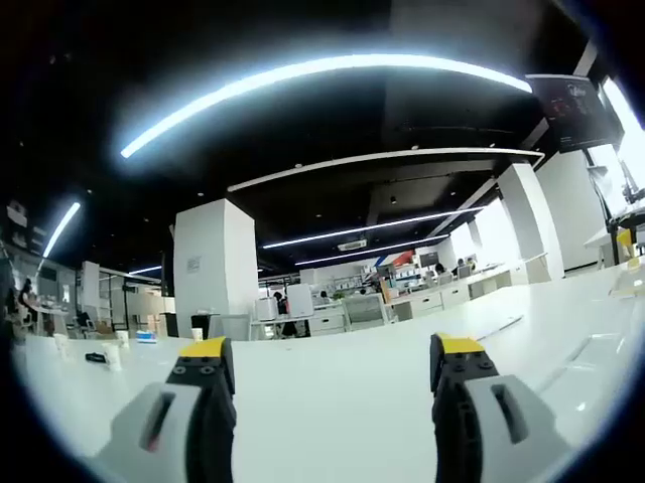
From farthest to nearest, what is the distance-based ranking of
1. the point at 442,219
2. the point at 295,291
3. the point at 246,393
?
the point at 442,219
the point at 295,291
the point at 246,393

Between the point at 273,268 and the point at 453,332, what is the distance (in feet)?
16.703

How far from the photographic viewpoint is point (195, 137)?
1934mm

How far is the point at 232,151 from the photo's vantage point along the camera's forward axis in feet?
7.746

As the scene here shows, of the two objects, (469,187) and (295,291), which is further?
(469,187)

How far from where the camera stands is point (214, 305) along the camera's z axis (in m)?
2.451

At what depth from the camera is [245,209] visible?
11.893ft

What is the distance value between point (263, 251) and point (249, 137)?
3.567 m

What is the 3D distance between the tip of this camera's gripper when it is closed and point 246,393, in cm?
40.5

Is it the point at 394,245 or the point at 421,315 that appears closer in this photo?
the point at 421,315

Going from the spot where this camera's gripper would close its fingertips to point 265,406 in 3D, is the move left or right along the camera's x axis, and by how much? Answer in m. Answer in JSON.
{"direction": "left", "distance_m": 0.115}

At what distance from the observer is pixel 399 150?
2.617 meters

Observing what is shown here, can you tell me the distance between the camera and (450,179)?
12.115 feet

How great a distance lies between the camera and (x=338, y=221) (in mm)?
4797

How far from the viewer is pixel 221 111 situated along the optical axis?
1742 millimetres

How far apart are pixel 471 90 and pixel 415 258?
4.189 metres

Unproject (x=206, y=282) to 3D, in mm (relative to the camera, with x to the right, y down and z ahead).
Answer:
(-1682, 574, 2553)

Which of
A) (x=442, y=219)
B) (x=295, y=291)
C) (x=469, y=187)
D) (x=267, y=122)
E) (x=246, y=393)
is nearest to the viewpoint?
(x=246, y=393)

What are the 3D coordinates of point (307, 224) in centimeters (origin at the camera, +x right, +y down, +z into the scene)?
(-44.8, -34.8, 468.5)

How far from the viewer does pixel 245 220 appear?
3509mm

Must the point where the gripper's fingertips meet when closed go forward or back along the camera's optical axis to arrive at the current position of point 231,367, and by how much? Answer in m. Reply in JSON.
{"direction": "back", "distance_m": 0.039}

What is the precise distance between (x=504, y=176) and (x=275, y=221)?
16.605ft

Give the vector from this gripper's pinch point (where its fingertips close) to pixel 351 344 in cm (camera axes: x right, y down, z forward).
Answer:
(9.1, 34.8, 61.9)

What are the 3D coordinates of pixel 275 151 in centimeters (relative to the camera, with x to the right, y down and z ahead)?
(-69.1, -117.4, 257.1)

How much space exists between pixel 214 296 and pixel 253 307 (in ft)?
2.467

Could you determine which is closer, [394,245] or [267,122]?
[267,122]

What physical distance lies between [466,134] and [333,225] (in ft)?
11.276
